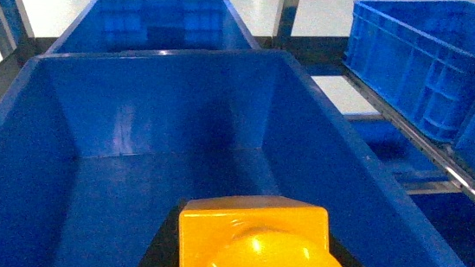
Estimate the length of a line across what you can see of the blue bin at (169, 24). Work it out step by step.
Actual size ≈ 33.2 cm
Edges: (69, 26), (243, 23)
Size in the image = √((243 - 69)² + (26 - 23)²) = 174 px
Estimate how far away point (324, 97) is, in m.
0.40
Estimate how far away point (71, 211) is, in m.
0.48
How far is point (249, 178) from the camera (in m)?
0.53
